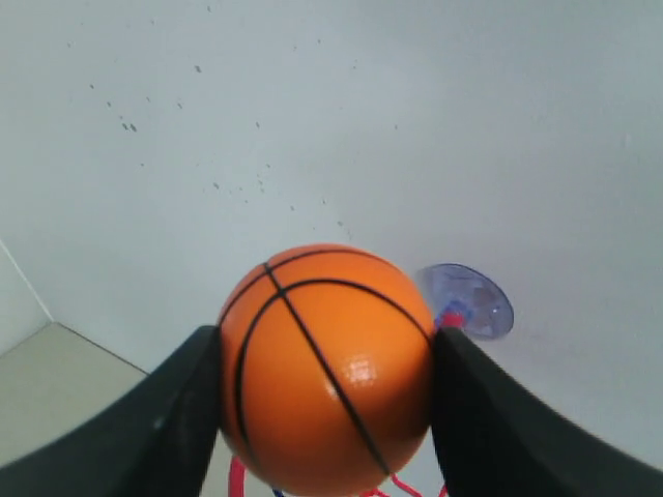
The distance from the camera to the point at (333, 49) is 7.7 inches.
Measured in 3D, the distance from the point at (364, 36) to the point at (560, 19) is 2.6 inches.
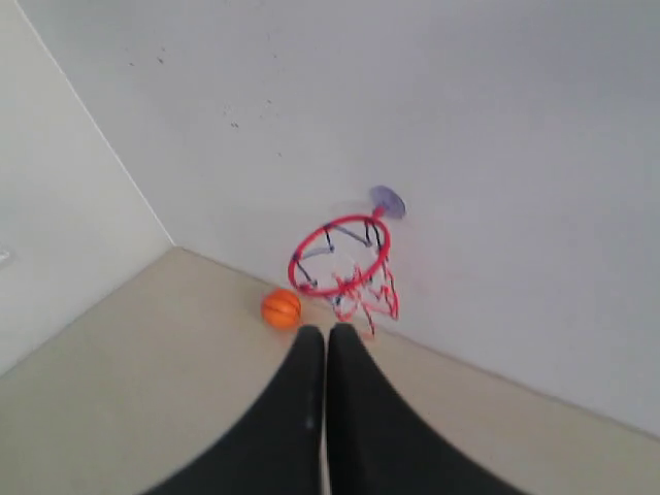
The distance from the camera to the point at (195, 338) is 32.7 inches.
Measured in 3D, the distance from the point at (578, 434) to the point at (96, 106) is 35.3 inches.
